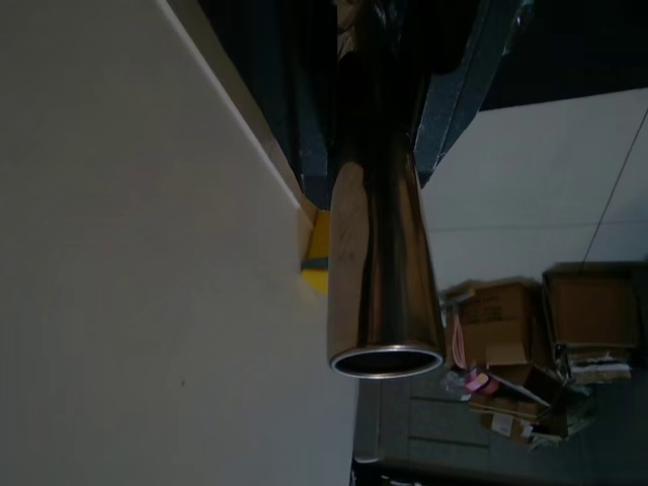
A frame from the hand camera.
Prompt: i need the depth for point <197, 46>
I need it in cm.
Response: approx. 85.2 centimetres

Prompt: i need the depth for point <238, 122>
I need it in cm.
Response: approx. 98.7 centimetres

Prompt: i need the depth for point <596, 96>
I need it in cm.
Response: approx. 91.0 centimetres

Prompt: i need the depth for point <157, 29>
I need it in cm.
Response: approx. 77.5 centimetres

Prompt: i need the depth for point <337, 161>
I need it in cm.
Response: approx. 7.6 centimetres

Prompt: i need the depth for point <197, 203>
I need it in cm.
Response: approx. 84.0 centimetres

